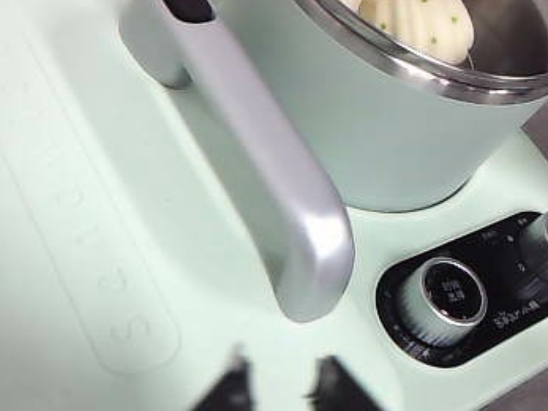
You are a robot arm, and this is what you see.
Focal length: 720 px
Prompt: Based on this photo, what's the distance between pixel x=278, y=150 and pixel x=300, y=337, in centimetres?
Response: 6.5 centimeters

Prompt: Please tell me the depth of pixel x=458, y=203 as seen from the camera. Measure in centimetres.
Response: 35.7 centimeters

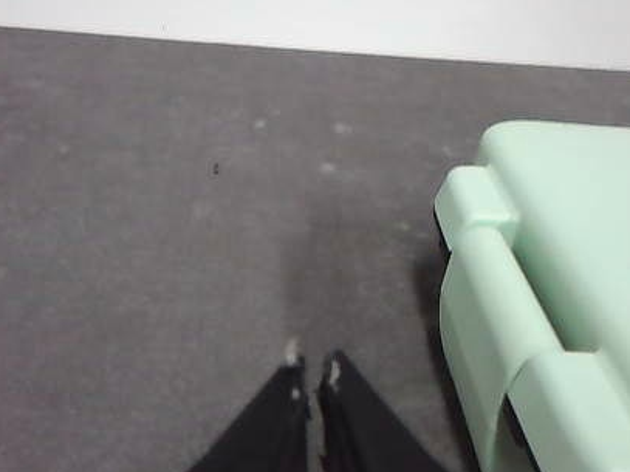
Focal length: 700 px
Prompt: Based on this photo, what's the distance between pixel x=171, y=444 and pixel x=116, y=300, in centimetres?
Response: 9.3 centimeters

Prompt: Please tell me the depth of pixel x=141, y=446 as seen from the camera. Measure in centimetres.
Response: 27.0 centimeters

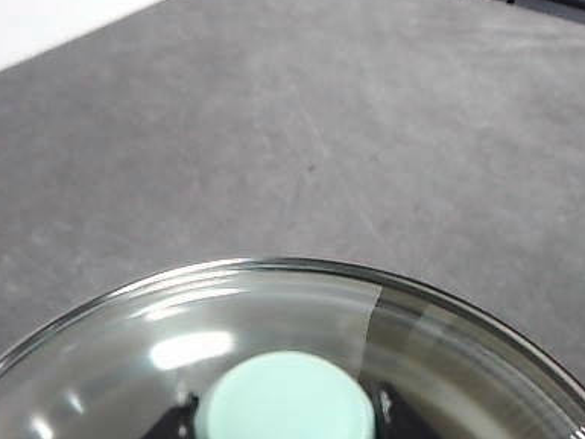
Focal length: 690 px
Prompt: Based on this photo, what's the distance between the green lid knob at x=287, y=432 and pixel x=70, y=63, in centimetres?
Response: 56.0 centimeters

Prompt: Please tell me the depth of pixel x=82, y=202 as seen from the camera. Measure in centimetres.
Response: 45.9 centimeters

